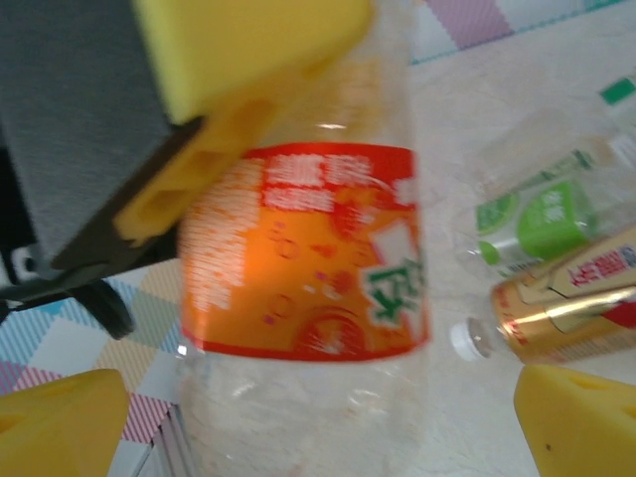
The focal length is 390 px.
[request] Which half of the frame is the better place to drop a tool that must not touch the green-labelled bottle at [542, 224], right or left?
[reply] left
[request] A curtain drawn sideways across the camera's view hides the gold-labelled bottle at [571, 298] sooner than the orange-labelled bottle at [303, 248]. Was it drawn from the right or left?
[reply] right
[request] Suppose someone rolled the orange-labelled bottle at [303, 248] directly at the green-labelled bottle at [542, 224]. Would it head toward the left or right of the photo?
[reply] right
[request] To get the gold-labelled bottle at [571, 298] farther from the gripper, should someone slide it right or left in the camera image?
[reply] right
